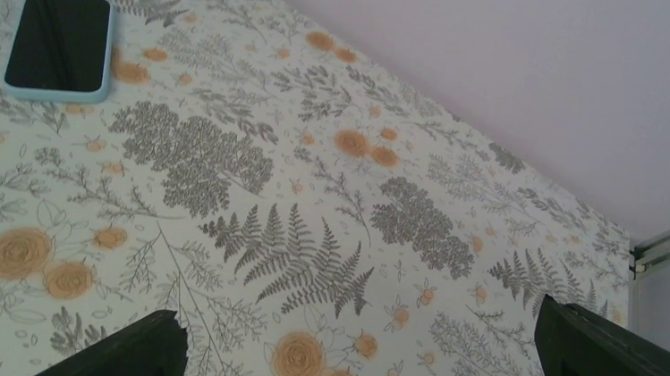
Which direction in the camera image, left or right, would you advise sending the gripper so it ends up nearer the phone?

left

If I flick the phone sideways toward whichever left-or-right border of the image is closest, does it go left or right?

left

